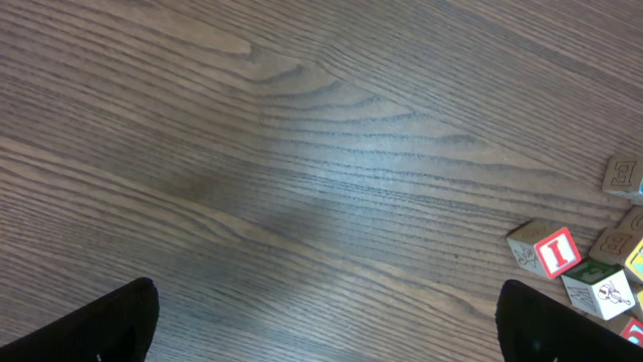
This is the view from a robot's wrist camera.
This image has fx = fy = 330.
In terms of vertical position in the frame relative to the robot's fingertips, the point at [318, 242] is further up.
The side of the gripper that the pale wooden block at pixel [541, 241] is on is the right.
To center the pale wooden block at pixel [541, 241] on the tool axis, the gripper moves 6.3 inches right and 2.8 inches down.
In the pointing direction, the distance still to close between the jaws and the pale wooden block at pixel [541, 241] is 4.8 inches.
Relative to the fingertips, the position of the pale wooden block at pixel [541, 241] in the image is higher.
